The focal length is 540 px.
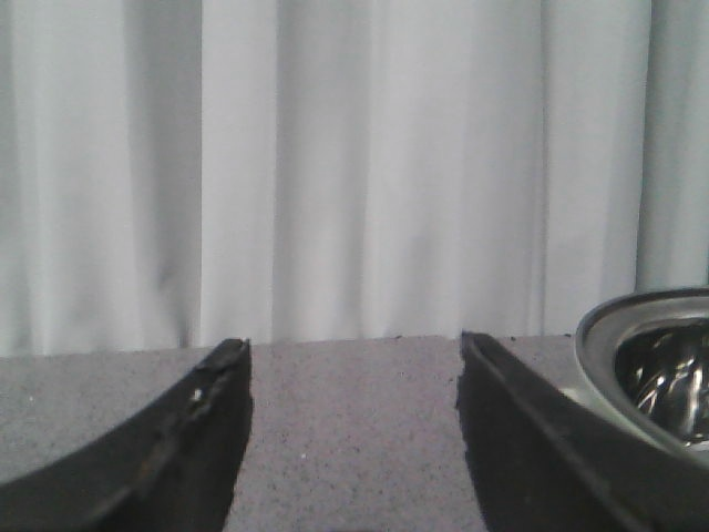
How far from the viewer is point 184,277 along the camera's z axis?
577mm

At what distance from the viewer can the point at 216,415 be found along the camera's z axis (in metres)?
0.088

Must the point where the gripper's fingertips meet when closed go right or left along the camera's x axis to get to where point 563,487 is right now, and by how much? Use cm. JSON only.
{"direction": "right", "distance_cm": 2.6}

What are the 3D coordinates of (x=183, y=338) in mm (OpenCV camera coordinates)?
(-186, 102, 593)

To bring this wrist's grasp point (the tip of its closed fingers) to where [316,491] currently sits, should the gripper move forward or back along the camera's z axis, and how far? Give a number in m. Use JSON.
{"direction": "forward", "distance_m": 0.244}

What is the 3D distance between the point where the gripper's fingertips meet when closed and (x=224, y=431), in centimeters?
3.2

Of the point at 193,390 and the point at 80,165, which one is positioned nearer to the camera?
the point at 193,390

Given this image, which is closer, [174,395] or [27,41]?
[174,395]

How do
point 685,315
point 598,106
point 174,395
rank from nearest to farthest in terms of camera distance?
point 174,395
point 685,315
point 598,106

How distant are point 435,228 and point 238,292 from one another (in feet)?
0.721

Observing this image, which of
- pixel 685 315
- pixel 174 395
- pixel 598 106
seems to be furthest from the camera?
pixel 598 106

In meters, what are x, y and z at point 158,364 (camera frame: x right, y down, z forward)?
(-0.198, 0.121, 0.553)

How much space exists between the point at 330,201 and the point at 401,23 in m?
0.188

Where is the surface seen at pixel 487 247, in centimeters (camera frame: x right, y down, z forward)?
(14.2, 0.4, 58.6)

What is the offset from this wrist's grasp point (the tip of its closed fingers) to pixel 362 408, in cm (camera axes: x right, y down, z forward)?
(0.7, 10.7, 35.0)

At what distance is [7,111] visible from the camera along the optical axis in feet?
1.742

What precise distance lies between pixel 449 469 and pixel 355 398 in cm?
12.2

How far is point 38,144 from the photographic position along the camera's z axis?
0.529 metres

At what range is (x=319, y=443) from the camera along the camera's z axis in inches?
16.33

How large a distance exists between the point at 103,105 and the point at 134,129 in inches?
1.33

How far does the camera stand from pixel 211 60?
51.4 centimetres

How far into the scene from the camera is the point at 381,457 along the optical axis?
0.397 metres

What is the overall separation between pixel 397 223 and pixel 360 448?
0.246 meters

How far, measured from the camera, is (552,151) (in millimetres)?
586

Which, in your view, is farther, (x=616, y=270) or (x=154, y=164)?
(x=616, y=270)

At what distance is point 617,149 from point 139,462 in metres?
0.611

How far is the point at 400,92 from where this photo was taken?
0.547 m
